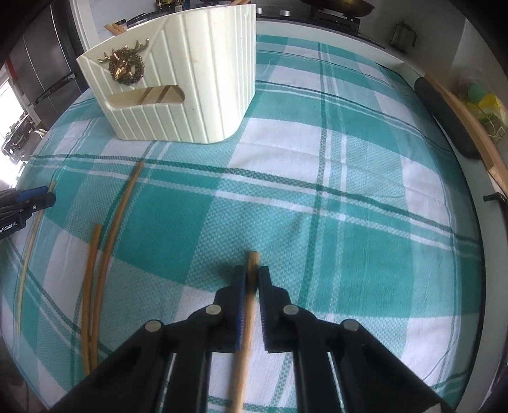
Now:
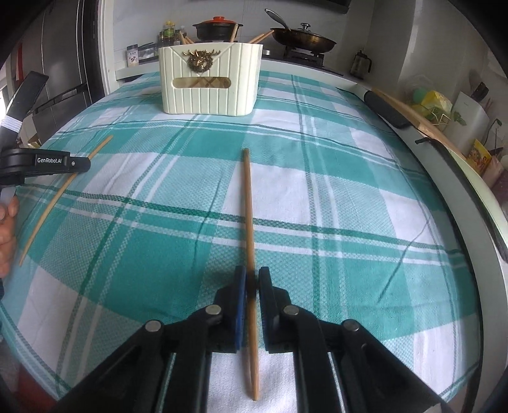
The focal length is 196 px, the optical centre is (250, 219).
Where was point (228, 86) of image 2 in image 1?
[182, 98]
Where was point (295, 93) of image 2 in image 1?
[321, 75]
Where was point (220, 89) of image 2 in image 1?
[171, 106]
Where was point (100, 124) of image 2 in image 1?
[61, 152]
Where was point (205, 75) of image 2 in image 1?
[141, 86]
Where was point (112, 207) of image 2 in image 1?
[66, 329]
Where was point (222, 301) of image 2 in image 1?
on the gripper
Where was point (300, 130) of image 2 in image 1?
[318, 177]
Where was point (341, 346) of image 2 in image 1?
on the gripper
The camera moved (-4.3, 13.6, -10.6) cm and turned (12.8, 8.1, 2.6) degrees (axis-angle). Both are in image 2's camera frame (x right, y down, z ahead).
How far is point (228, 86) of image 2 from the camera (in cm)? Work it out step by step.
Match in image 1: (182, 98)
Lens distortion: too large to triangulate
Depth by eye ≈ 24.4 cm
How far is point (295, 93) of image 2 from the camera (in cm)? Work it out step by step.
Match in image 1: (321, 75)
Lens distortion: too large to triangulate
Depth by eye ≈ 41.4 cm
